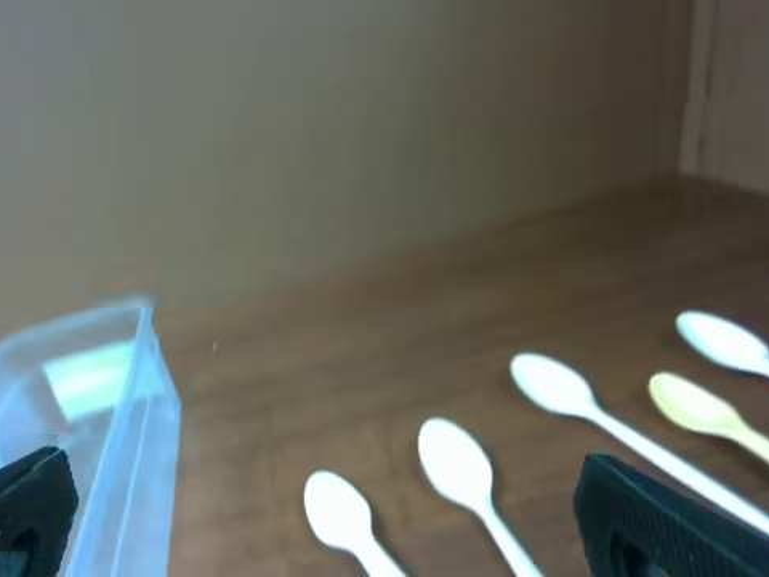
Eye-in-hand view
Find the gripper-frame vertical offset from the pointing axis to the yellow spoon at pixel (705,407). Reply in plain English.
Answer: The gripper should go 12.3cm down.
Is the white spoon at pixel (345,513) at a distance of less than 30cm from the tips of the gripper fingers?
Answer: Yes.
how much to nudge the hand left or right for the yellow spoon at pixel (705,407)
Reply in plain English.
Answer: It's 22.8cm to the right.
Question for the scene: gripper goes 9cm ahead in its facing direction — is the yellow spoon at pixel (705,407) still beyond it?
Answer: Yes.
